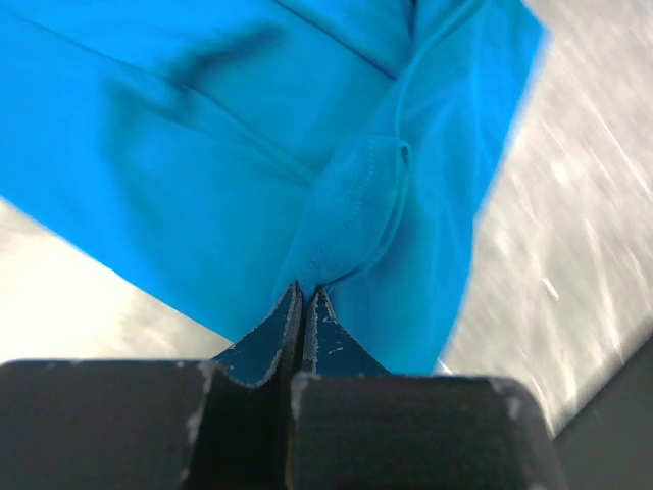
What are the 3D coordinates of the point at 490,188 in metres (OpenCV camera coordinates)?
(0.096, -0.034, 0.230)

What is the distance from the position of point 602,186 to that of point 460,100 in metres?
0.14

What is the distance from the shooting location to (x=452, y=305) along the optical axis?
0.21 metres

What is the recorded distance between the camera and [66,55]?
0.629ft

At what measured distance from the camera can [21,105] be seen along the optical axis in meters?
0.18

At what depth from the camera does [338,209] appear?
14.9cm

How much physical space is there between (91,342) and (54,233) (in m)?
0.06

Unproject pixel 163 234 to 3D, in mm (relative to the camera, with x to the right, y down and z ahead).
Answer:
(-81, -7, 200)

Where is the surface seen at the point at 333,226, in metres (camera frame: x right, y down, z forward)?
(0.003, -0.008, 0.149)

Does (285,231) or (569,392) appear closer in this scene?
(285,231)

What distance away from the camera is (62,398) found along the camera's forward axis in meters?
0.03

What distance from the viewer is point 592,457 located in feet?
0.87

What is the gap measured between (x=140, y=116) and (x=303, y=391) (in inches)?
8.11

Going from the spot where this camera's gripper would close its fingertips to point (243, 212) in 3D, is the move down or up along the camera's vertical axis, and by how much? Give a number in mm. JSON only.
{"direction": "up", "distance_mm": 36}

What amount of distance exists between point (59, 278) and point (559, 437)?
31.3cm

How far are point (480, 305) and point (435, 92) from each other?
13.0 cm

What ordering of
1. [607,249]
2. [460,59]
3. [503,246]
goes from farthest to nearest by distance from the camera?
[607,249]
[503,246]
[460,59]

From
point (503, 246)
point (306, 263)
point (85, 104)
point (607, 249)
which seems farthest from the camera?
point (607, 249)

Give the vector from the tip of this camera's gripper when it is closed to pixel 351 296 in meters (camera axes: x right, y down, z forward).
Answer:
(0.018, 0.005, 0.036)

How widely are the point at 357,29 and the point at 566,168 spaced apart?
0.17m

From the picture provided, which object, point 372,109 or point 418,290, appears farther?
point 372,109

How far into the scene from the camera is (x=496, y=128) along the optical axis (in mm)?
235

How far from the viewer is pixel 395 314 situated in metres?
0.19

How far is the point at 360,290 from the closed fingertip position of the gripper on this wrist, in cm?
4.4

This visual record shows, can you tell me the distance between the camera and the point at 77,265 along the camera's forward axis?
7.53 inches

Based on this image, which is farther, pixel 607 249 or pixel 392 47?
pixel 607 249

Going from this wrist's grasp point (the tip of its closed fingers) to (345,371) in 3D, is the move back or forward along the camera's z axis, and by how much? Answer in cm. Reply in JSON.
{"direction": "back", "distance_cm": 11.6}
